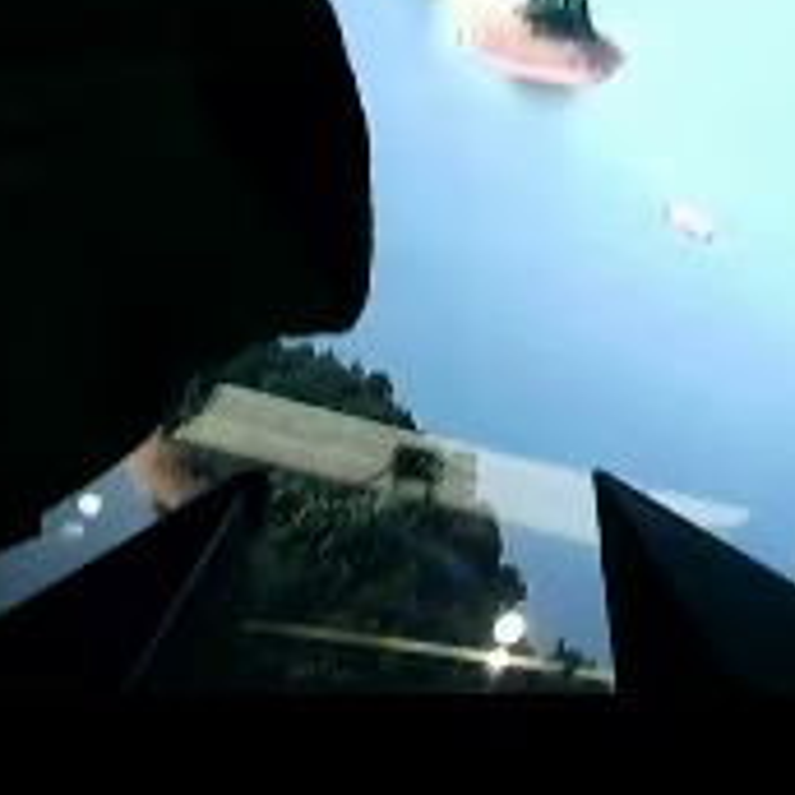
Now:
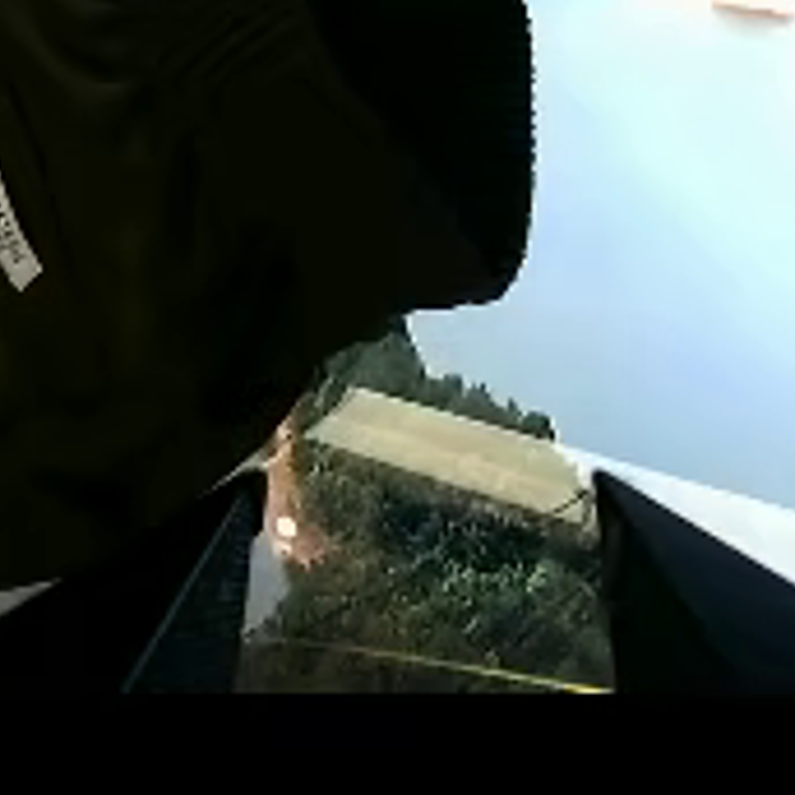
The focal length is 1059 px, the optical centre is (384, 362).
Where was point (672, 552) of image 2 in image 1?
on the gripper
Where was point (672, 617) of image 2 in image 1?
on the gripper
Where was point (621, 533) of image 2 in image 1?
on the gripper
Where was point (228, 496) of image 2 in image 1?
on the gripper
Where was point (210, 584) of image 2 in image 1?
on the gripper
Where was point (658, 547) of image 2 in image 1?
on the gripper
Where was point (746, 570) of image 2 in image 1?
on the gripper
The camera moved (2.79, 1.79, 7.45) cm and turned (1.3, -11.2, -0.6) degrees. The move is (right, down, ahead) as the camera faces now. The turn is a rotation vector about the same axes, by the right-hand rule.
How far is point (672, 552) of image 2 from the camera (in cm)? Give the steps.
Same point in image 1: it moves with the camera, so can't triangulate
Depth by eye ≈ 13.3 cm
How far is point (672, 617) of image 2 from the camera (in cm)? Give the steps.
Same point in image 1: it moves with the camera, so can't triangulate
Depth by eye ≈ 12.8 cm
